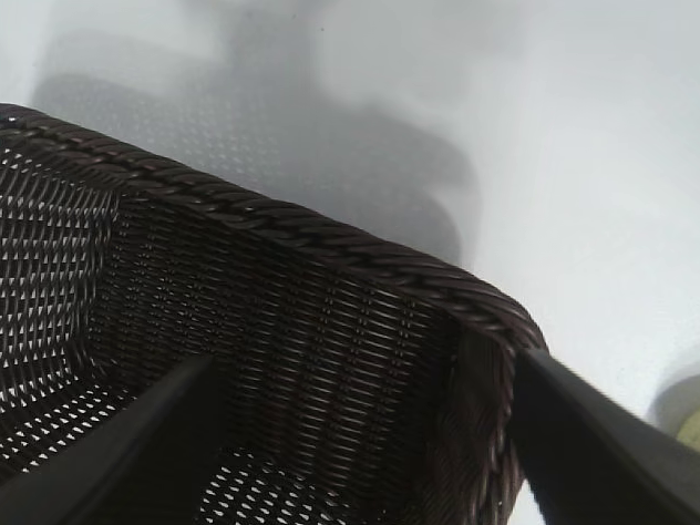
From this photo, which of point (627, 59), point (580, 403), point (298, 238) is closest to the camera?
point (580, 403)

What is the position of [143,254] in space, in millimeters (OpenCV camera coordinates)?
(-124, -5, 345)

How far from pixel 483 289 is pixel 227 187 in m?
0.106

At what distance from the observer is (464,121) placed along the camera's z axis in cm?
29.8

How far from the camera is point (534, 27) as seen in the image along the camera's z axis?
0.950ft

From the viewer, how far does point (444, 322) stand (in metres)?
0.299

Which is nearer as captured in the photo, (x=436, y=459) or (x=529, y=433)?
(x=529, y=433)

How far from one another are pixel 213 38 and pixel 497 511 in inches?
11.28

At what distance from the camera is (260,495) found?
309 millimetres

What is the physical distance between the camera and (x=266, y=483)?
0.316 meters

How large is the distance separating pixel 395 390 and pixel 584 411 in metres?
0.220

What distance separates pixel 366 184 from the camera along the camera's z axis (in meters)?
0.311

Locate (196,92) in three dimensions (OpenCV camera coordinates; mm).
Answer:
(-90, -101, 335)

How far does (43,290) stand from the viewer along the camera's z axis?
330mm

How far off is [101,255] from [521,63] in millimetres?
264

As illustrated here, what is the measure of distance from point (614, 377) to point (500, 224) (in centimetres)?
9.3

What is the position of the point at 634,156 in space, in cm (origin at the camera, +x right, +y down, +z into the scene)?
(14.0, -5.2, 27.9)

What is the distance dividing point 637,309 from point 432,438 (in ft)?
0.396

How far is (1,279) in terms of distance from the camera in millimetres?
309

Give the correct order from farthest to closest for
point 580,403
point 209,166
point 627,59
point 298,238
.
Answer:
point 209,166, point 627,59, point 298,238, point 580,403

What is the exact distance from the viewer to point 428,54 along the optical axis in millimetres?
302

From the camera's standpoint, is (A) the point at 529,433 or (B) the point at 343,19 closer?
(A) the point at 529,433

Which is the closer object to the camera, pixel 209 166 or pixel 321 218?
pixel 321 218
